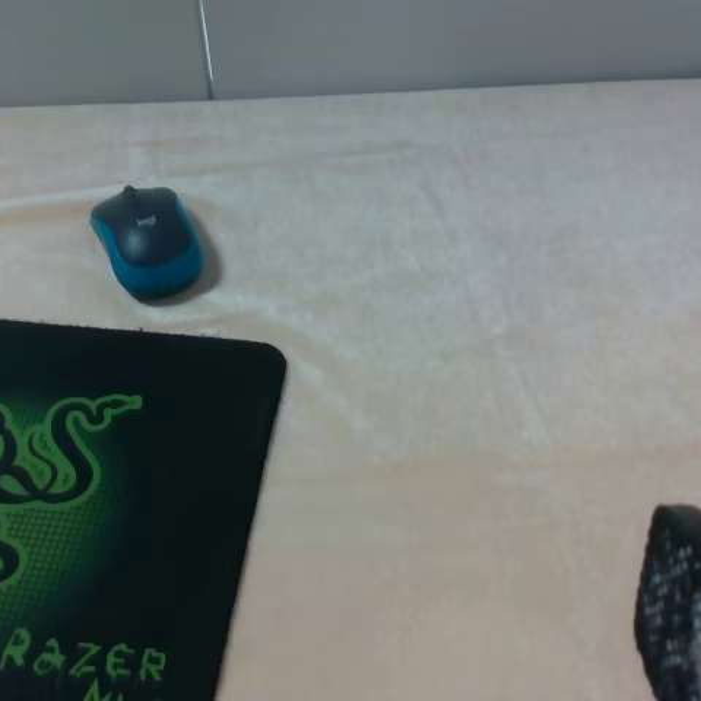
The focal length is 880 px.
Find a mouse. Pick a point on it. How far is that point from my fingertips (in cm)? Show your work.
Where the fingertips would meet: at (300, 582), depth ≈ 12.0 cm
Mouse: at (143, 227), depth ≈ 51.1 cm
Forward = object depth − fingertip depth = 51.1 − 12.0 = 39.1 cm
Right of the fingertips ≈ -7.6 cm
Down from the fingertips ≈ -10.6 cm
Total distance = √(forward² + right² + down²) = √(39.1² + (-7.6)² + (-10.6)²) = 41.2 cm
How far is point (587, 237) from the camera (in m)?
0.54
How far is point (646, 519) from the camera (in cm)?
41.3
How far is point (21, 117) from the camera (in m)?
0.66
